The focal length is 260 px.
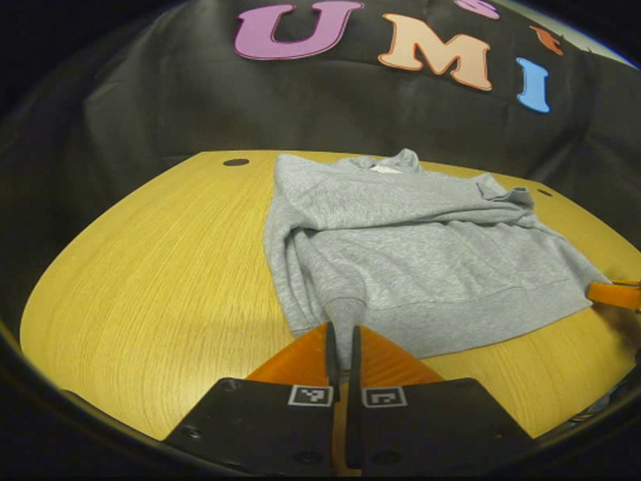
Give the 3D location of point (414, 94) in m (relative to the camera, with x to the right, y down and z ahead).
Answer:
(0.220, -0.411, 0.499)

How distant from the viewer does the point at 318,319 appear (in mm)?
161

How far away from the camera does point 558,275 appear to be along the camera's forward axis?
184mm

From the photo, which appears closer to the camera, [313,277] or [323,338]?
[323,338]

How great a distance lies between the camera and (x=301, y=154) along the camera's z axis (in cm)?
57.4

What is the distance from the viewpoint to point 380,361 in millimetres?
97

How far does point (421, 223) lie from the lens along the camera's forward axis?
278mm

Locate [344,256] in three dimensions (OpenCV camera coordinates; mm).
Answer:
(20, 15, 211)

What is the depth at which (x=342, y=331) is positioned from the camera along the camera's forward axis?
0.135 meters

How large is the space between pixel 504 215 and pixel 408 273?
0.729ft

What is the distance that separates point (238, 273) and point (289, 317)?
70 mm

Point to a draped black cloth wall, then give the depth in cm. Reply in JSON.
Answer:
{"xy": [349, 114], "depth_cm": 53.6}

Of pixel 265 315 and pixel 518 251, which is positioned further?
pixel 518 251

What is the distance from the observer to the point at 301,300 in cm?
17.4

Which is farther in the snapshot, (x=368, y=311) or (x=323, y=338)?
(x=368, y=311)

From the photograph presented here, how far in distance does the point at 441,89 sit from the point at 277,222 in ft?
1.934

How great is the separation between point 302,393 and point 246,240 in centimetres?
19.9

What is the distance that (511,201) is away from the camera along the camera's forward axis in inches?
12.40
